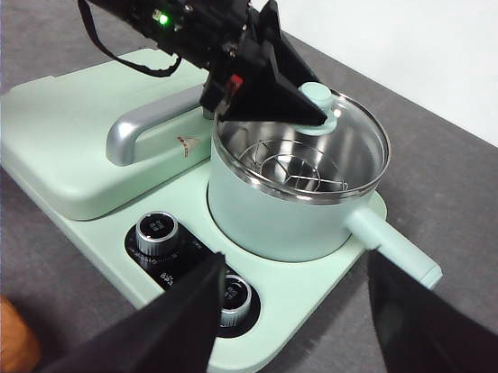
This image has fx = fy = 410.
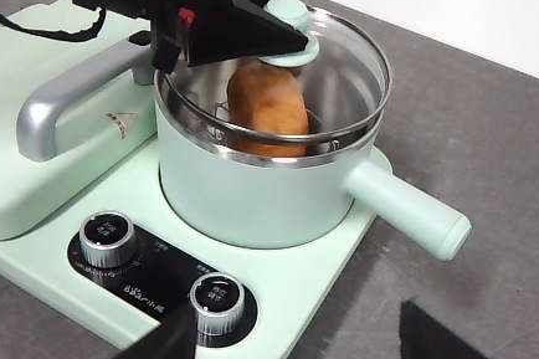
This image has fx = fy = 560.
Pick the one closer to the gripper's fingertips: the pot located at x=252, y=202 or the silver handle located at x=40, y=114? the pot
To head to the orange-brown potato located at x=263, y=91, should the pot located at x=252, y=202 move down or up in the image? up
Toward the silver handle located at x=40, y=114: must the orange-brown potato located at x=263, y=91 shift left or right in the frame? left
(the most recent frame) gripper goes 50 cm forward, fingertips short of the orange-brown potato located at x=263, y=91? no
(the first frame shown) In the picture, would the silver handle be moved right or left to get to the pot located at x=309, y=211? right
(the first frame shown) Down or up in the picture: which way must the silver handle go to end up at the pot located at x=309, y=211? down
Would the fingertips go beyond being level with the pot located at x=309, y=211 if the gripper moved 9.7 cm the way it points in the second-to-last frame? no
